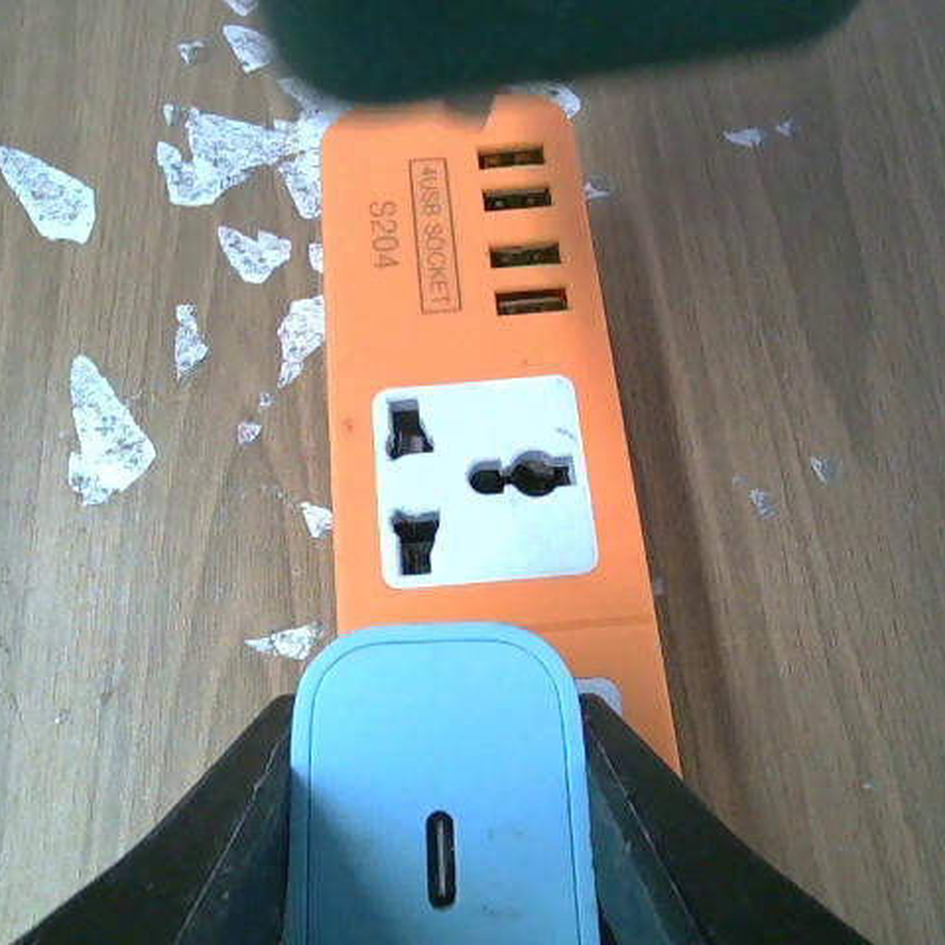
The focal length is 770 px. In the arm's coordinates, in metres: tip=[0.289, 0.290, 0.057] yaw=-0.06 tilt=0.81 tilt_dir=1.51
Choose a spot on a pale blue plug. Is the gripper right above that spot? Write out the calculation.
Pale blue plug: at (438, 790)
Spot straight below the gripper: (440, 740)
Gap right in the picture ≈ -0.001 m
Gap up in the picture ≈ -0.004 m
Picture right, in the arm's axes = (cos(yaw), sin(yaw)) = (cos(-0.06), sin(-0.06)) = (0.998, -0.060)
Picture up, in the arm's axes = (-sin(yaw), cos(yaw)) = (0.060, 0.998)
Move = gap right · picture right + gap up · picture up = -0.001 · (0.998, -0.060) + (-0.004) · (0.060, 0.998) = (-0.001, -0.004) m
Goal = tip + move = (0.289, 0.290) + (-0.001, -0.004) = (0.288, 0.286) m
Length of the move = √((-0.001)² + (-0.004)²) = 0.004 m
Lined up (within 0.02 m)? 0.004 < 0.02, so yes
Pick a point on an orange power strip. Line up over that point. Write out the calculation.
Orange power strip: at (394, 296)
Spot straight below the gripper: (440, 740)
Gap right in the picture ≈ -0.007 m
Gap up in the picture ≈ 0.075 m
Picture right, in the arm's axes = (cos(yaw), sin(yaw)) = (cos(-0.06), sin(-0.06)) = (0.998, -0.060)
Picture up, in the arm's axes = (-sin(yaw), cos(yaw)) = (0.060, 0.998)
Move = gap right · picture right + gap up · picture up = -0.007 · (0.998, -0.060) + 0.075 · (0.060, 0.998) = (-0.002, 0.075) m
Goal = tip + move = (0.289, 0.290) + (-0.002, 0.075) = (0.287, 0.365) m
Length of the move = √((-0.002)² + 0.075²) = 0.075 m
Lined up already (within 0.02 m)? 0.075 ≥ 0.02, so no
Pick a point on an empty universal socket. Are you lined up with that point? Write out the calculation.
Empty universal socket: at (483, 483)
Spot straight below the gripper: (440, 740)
Gap right in the picture ≈ 0.008 m
Gap up in the picture ≈ 0.041 m
Picture right, in the arm's axes = (cos(yaw), sin(yaw)) = (cos(-0.06), sin(-0.06)) = (0.998, -0.060)
Picture up, in the arm's axes = (-sin(yaw), cos(yaw)) = (0.060, 0.998)
Move = gap right · picture right + gap up · picture up = 0.008 · (0.998, -0.060) + 0.041 · (0.060, 0.998) = (0.010, 0.040) m
Goal = tip + move = (0.289, 0.290) + (0.010, 0.040) = (0.299, 0.330) m
Length of the move = √(0.010² + 0.040²) = 0.041 m
Lined up (within 0.02 m)? 0.041 ≥ 0.02, so no
